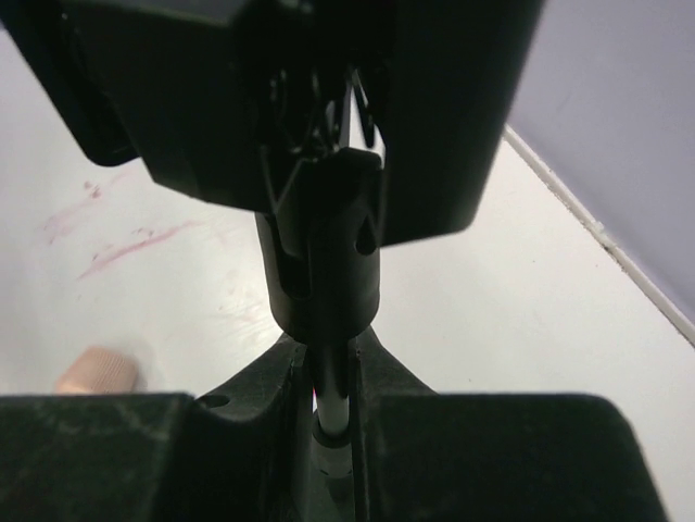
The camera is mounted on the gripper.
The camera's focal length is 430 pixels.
Query: How far does point <664, 495> lie from the point of view of this shot?
Result: approx. 30.8 centimeters
Query: which of point <17, 116> and point <316, 293> does the camera see from farther away
Result: point <17, 116>
Query: Need depth of point <60, 328> from the camera.
Result: approx. 35.3 centimeters
